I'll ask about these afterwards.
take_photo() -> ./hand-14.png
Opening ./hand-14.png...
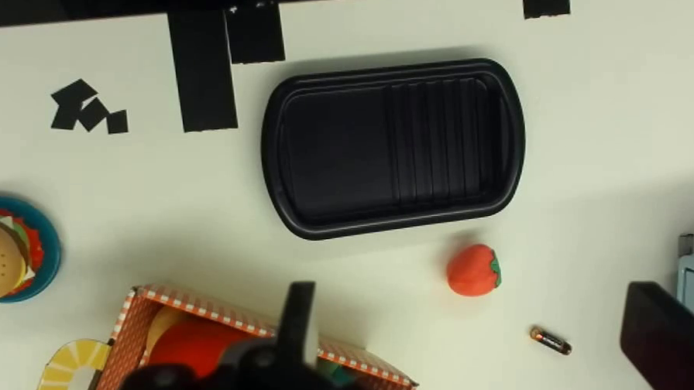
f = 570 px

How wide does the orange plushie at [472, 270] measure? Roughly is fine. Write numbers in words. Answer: Fifty-five millimetres
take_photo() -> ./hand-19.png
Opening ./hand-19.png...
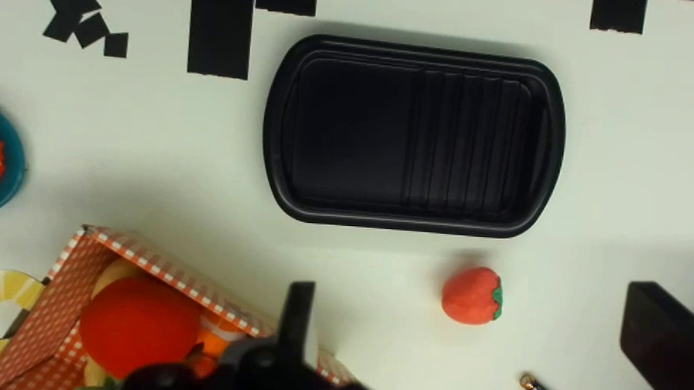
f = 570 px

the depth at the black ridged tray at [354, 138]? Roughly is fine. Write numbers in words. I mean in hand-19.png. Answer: Four hundred ninety millimetres
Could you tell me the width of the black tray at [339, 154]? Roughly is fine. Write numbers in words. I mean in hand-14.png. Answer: One hundred fifty-three millimetres
